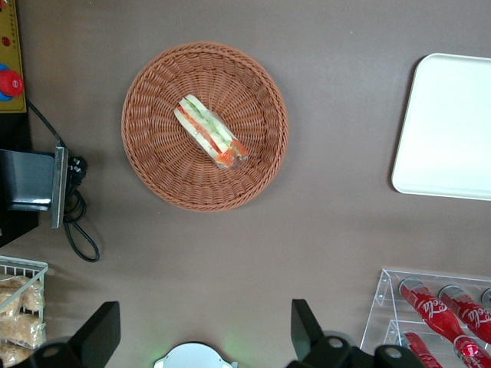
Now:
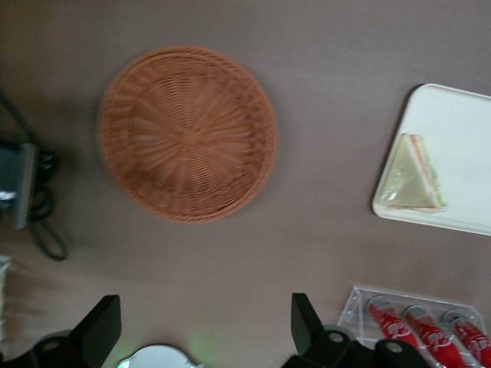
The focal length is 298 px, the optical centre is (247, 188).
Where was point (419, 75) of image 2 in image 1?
[422, 47]
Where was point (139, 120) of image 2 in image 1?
[158, 118]
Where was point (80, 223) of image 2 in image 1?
[110, 223]
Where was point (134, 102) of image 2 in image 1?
[152, 101]
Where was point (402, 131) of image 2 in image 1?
[412, 104]
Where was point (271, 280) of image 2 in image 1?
[297, 267]
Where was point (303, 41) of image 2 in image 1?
[304, 28]
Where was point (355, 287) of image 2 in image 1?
[384, 270]
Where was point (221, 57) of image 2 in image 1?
[229, 50]
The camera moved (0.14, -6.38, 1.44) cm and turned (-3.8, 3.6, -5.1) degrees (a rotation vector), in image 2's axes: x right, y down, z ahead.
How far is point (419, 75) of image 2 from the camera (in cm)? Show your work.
In image 1: (422, 47)
Lens distortion: small
Without the rotation = (422, 47) rotated by (3.8, -3.6, 5.1) degrees = (415, 43)
Disparity in y = 43 - 75 = -32 px
Pixels from centre = 43 - 188 = -145 px
Depth = (focal length * move down - pixels from centre * move ahead) / disparity = (298 * (-6.38) - (-145) * 1.44) / (-32) = (-1901.24 - (-208.8)) / (-32) = -1692.44 / (-32) = 52.9 cm
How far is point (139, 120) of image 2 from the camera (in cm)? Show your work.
In image 1: (158, 118)
Lens distortion: small
Without the rotation = (158, 118) rotated by (3.8, -3.6, 5.1) degrees = (143, 86)
Disparity in y = 86 - 120 = -34 px
Pixels from centre = 86 - 188 = -102 px
Depth = (focal length * move down - pixels from centre * move ahead) / disparity = (298 * (-6.38) - (-102) * 1.44) / (-34) = (-1901.24 - (-146.88)) / (-34) = -1754.36 / (-34) = 51.6 cm
